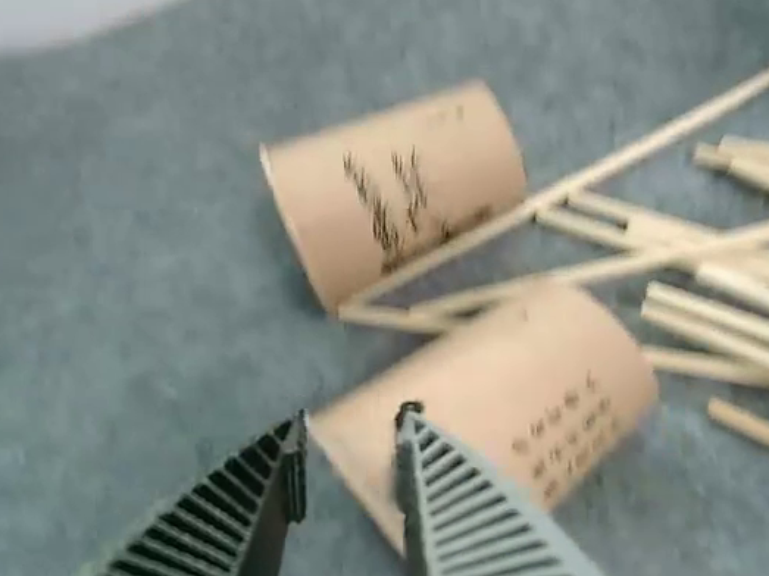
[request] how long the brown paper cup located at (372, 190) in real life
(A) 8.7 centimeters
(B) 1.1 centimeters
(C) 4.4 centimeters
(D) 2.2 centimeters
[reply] A
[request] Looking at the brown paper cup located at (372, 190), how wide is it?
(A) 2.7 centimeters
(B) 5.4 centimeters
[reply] B
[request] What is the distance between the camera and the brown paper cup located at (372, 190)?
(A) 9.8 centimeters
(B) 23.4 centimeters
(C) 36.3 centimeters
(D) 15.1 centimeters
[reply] B
